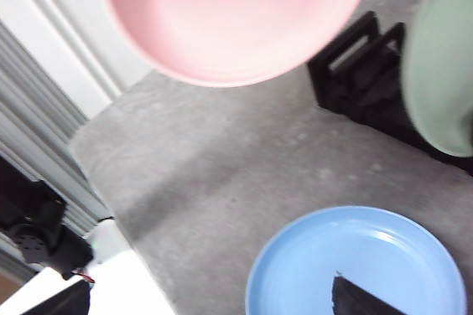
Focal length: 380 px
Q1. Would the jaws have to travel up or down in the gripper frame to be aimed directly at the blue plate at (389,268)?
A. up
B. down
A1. B

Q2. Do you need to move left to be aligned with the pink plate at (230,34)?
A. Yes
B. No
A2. B

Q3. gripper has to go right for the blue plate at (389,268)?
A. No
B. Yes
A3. B

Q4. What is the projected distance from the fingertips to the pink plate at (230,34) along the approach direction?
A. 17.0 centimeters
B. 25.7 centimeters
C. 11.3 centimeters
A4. B

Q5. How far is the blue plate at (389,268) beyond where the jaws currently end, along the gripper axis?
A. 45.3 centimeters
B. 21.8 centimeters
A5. B

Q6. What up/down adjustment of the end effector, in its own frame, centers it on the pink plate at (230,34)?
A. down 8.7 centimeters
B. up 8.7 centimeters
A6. B

